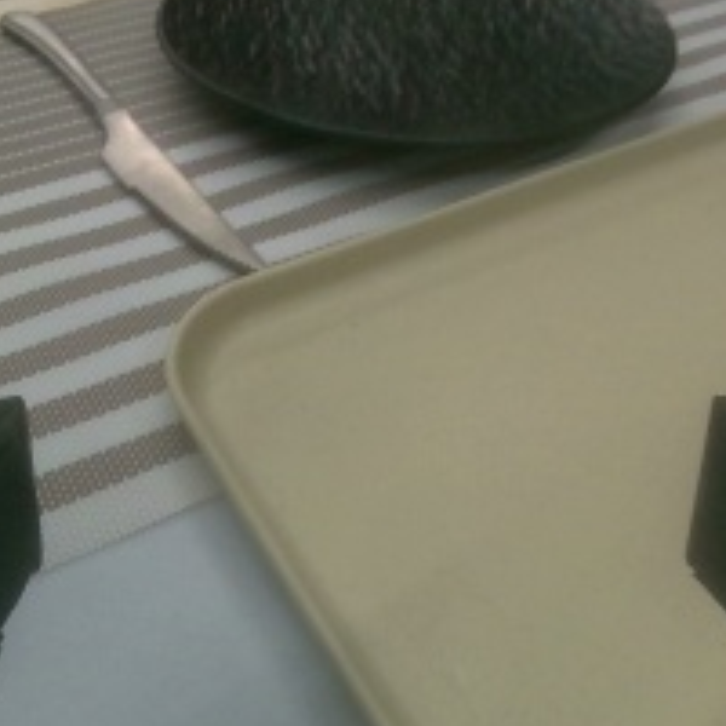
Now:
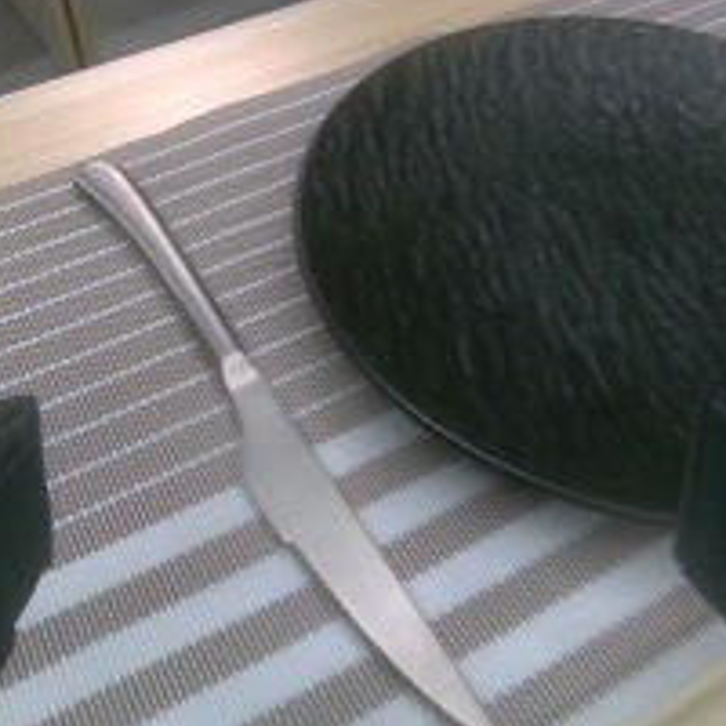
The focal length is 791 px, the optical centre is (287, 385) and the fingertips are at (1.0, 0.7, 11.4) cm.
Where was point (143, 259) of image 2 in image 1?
[48, 64]
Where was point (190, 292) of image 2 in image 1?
[81, 76]
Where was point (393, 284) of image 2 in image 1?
[229, 57]
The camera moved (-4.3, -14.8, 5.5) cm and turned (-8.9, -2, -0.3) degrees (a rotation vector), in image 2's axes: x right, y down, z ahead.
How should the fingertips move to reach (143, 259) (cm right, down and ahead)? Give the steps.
Same point in image 1: (48, 64)
Lens distortion: small
Corrected for the turn = (48, 64) rotated by (8.9, 2, 0.3) degrees = (62, -87)
Parallax in y = -87 - 259 = -346 px
Pixels from centre = -87 - 385 = -472 px
Depth = (focal length * move down - pixels from centre * move ahead) / parallax = (791 * (-14.8) - (-472) * 5.5) / (-346) = (-11706.8 - (-2596)) / (-346) = -9110.8 / (-346) = 26.3 cm
Right of the camera = (x - centre x) * depth / focal length = (143 - 287) * 26.3 / 791 = -4.8 cm
Down from the camera = (y - centre y) * depth / focal length = (259 - 385) * 26.3 / 791 = -4.2 cm
From the fingertips = (right, down, depth) - fingertips = (-4.8, -4.2, 26.3) - (1.0, 0.7, 11.4) = (-5.8, -4.9, 14.9) cm
Between the fingers? no
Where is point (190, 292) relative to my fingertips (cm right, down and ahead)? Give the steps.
Same point in image 1: (81, 76)
Lens distortion: small
Corrected for the turn = (81, 76) rotated by (8.9, 2, 0.3) degrees = (98, -74)
Parallax in y = -74 - 292 = -366 px
Pixels from centre = -74 - 385 = -459 px
Depth = (focal length * move down - pixels from centre * move ahead) / parallax = (791 * (-14.8) - (-459) * 5.5) / (-366) = (-11706.8 - (-2524.5)) / (-366) = -9182.3 / (-366) = 25.1 cm
Right of the camera = (x - centre x) * depth / focal length = (190 - 287) * 25.1 / 791 = -3.1 cm
Down from the camera = (y - centre y) * depth / focal length = (292 - 385) * 25.1 / 791 = -3.0 cm
From the fingertips = (right, down, depth) - fingertips = (-3.1, -3.0, 25.1) - (1.0, 0.7, 11.4) = (-4.1, -3.7, 13.7) cm
Between the fingers? no
